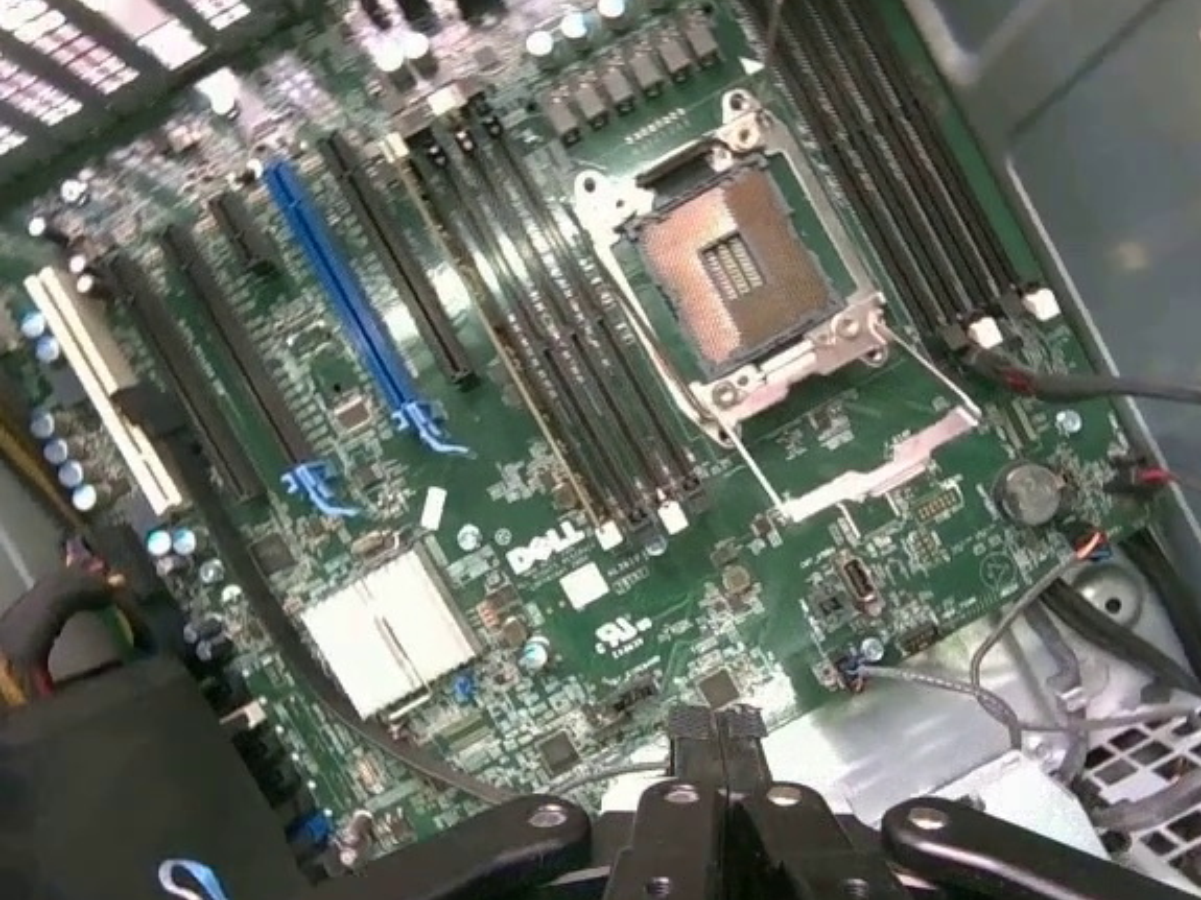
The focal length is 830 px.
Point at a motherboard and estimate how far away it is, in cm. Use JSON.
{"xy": [504, 339], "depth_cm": 26.8}
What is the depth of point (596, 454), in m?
0.27
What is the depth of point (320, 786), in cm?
28.2
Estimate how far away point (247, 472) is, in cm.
27.0
